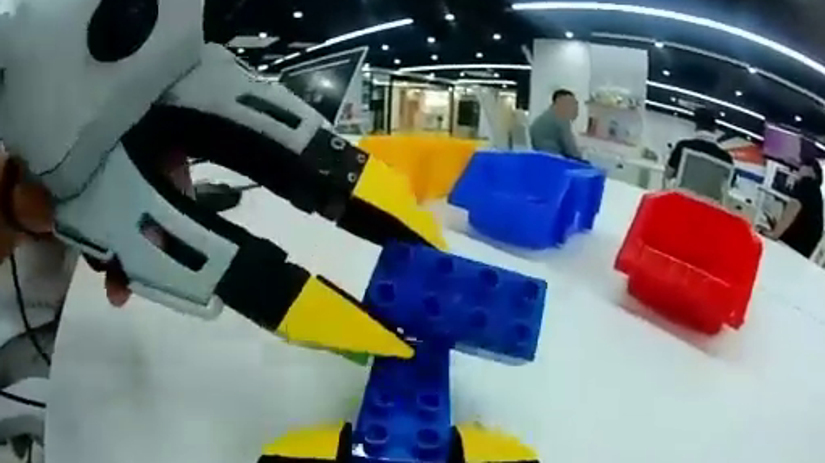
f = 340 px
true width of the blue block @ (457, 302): 30 mm
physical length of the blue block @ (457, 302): 60 mm
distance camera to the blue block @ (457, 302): 113 mm
